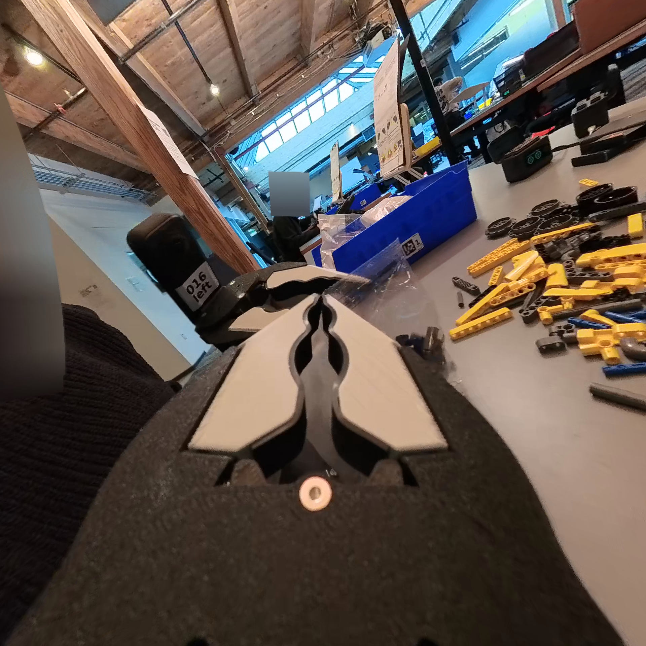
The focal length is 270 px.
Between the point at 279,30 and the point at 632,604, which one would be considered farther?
the point at 279,30

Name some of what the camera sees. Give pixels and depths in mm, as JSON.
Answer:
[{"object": "bag", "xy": [384, 282], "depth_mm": 162}]

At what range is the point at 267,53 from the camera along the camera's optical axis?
4.65 m

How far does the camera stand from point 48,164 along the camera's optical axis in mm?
3510

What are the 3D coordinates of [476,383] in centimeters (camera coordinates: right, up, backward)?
(11.9, -4.6, -21.0)

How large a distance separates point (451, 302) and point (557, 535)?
0.24 meters

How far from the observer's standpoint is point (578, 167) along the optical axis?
437 mm

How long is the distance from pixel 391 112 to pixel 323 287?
4.359 feet

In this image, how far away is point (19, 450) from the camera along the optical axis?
157 millimetres

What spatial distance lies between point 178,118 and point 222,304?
20.038 ft

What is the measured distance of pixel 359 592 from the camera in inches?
1.61

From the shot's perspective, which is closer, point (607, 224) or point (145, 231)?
point (145, 231)

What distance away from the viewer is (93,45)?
1.48m

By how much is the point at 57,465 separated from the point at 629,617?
0.28m

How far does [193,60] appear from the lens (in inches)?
150.43

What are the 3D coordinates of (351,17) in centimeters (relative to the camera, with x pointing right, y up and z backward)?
(53.0, 562.9, -499.6)

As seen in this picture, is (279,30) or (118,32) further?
(279,30)

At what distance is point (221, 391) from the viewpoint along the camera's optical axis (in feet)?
0.26
